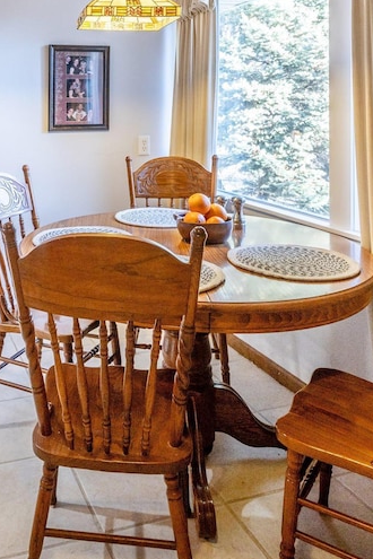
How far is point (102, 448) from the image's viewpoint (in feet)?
4.94

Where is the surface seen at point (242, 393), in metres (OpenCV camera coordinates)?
(0.26, 0.53, 2.98)

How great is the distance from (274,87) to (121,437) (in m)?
2.22

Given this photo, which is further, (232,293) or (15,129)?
(15,129)

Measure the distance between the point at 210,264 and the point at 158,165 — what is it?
142 centimetres

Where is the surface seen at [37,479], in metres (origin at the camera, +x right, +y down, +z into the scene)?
(-0.52, 0.70, 2.23)

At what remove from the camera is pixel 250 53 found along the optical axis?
3.39m

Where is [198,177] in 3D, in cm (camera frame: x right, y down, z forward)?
(6, -51, 325)

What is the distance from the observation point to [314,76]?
2.89 m

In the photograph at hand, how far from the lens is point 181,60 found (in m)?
3.77

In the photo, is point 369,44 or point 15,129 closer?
point 369,44

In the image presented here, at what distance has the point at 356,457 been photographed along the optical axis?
1511 mm

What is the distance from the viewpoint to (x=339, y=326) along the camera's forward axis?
2695 millimetres

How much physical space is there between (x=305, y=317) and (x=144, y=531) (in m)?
0.85

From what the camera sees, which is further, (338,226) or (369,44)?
(338,226)

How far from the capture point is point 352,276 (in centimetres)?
189

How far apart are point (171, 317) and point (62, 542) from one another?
3.12 feet

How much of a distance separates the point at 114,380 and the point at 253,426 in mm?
709

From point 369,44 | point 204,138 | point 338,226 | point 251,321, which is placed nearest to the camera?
point 251,321

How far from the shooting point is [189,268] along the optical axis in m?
1.32

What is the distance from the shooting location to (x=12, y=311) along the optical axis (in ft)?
8.27

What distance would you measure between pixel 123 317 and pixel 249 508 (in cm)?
104

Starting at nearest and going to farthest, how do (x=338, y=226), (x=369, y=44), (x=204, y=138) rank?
(x=369, y=44) < (x=338, y=226) < (x=204, y=138)
